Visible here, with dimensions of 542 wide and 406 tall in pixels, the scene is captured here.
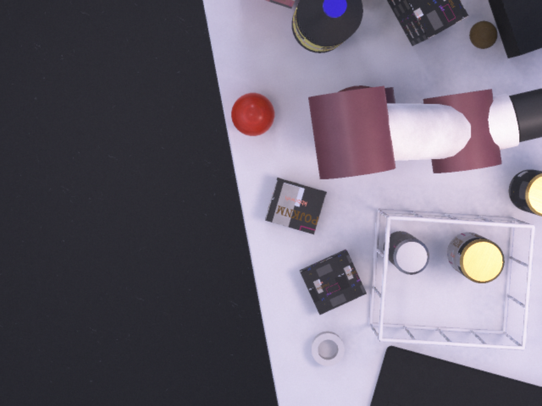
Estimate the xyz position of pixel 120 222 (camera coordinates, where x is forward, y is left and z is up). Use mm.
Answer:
(2747, 339, -43)

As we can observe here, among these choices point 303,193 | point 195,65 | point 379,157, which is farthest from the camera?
point 195,65

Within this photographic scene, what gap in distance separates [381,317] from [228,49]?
0.476 metres

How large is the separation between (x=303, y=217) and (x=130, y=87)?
971mm

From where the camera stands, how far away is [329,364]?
1897 mm

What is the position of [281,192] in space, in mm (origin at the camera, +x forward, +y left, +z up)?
(1869, -16, 16)

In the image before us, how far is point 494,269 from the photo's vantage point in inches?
70.45

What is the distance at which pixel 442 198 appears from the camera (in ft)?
6.245

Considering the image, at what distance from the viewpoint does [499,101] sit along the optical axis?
5.456 ft

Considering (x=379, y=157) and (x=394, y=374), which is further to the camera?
(x=394, y=374)

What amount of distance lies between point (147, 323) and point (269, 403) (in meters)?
0.334

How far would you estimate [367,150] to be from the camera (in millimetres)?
1485

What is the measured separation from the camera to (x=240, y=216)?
2.752m

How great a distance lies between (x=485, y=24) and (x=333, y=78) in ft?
0.806

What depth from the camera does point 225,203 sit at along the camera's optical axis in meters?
2.749

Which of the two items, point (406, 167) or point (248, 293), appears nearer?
point (406, 167)

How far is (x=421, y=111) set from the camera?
5.201 feet

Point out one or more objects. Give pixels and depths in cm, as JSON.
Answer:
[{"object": "can", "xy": [476, 257], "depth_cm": 178.8}]
